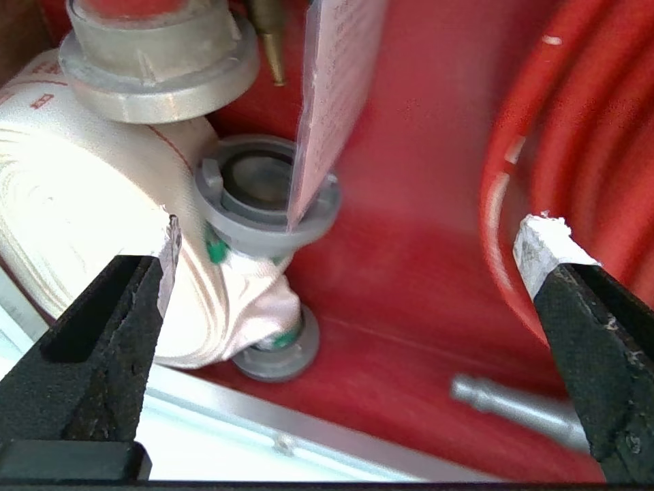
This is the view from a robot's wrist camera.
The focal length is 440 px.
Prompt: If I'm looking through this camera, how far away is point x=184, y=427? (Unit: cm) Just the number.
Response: 41.7

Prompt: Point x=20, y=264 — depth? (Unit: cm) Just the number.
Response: 37.0

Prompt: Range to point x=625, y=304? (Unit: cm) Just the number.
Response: 9.0

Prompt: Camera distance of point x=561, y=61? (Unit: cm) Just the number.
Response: 20.3

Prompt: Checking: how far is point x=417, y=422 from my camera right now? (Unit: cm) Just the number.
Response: 48.0

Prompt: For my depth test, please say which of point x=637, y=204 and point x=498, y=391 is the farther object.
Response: point x=498, y=391

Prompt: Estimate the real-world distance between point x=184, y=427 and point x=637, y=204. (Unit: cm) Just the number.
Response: 39.9

